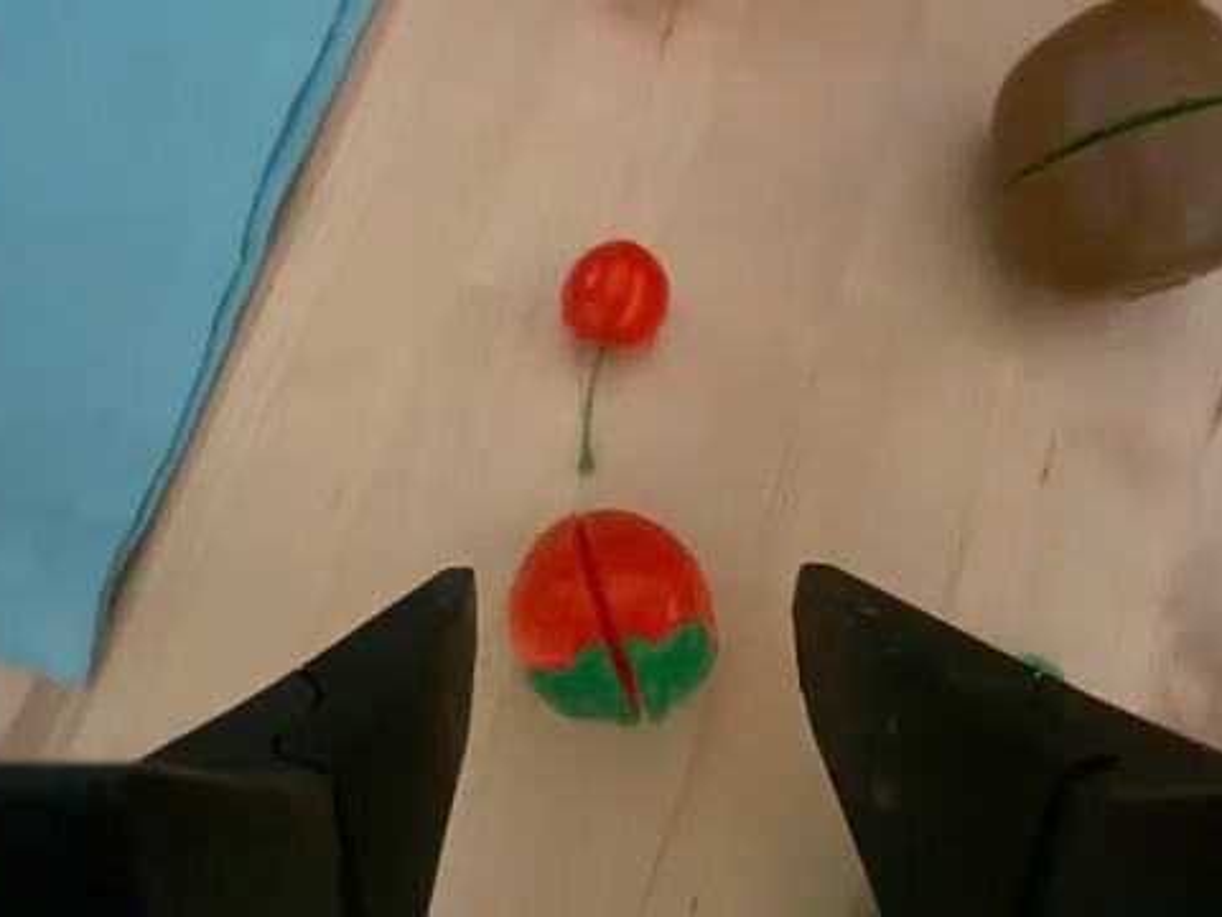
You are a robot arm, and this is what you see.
**Work out how far the small red cherry is from the camera's viewpoint. Answer in a sentence.**
Its depth is about 19 cm.

**Work out how far the small red-and-green toy strawberry is from the camera's viewpoint. Answer in a sentence.**
Its depth is about 16 cm.

**Tell me how wide the small red-and-green toy strawberry is. Tell me briefly.**
4 cm, roughly.

